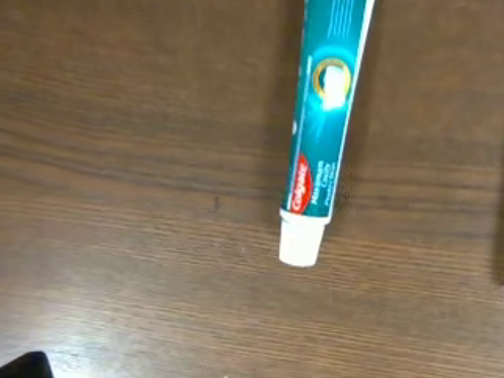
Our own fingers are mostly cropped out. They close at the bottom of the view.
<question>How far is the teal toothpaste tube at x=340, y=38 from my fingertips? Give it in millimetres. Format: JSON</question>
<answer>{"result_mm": 138}</answer>
